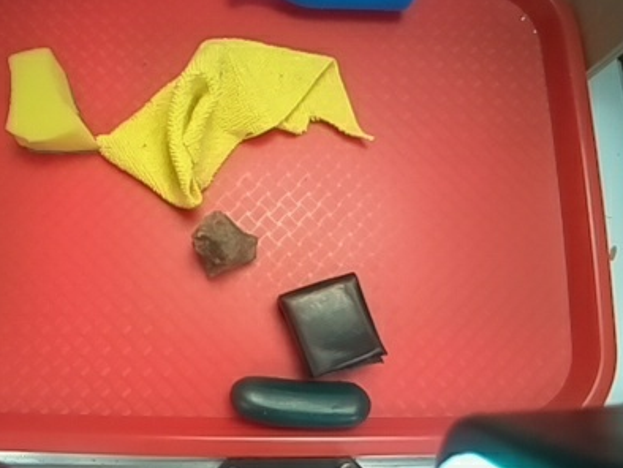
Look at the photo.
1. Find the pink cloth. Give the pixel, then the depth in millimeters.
No pink cloth visible.
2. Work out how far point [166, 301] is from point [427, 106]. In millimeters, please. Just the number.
218
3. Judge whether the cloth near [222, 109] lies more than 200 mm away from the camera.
Yes.
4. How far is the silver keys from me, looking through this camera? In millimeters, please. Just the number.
No silver keys in view.
